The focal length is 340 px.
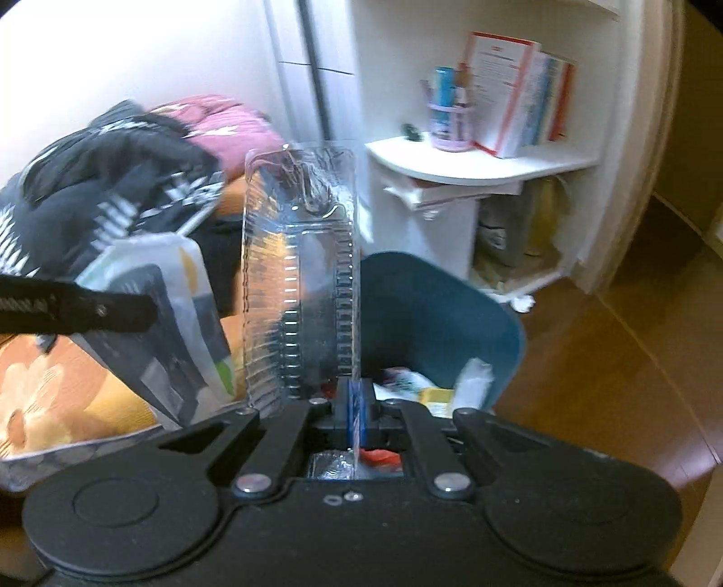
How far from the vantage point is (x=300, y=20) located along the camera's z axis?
0.79m

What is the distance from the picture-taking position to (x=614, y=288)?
2.928 feet

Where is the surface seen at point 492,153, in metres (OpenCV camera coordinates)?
(0.289, -0.333, 0.633)

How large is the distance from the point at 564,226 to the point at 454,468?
1025 mm

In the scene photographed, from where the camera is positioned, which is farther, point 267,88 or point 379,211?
point 267,88

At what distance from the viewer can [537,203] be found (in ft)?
2.48

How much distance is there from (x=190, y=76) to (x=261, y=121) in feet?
2.00

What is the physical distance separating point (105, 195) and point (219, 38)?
1222 millimetres

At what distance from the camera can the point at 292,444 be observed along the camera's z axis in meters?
0.07

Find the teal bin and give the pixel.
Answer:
(434, 316)

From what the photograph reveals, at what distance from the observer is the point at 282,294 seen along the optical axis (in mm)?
146

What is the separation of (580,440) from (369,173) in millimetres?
831

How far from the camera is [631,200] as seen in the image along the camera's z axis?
61.9 cm

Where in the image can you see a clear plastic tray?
(301, 271)

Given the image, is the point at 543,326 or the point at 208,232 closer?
the point at 208,232

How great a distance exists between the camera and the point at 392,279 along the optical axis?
17.16 inches

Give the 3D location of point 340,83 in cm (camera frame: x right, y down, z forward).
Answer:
(-5.2, -66.2, 83.5)

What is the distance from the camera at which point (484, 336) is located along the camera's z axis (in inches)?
15.27

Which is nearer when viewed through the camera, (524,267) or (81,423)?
(81,423)
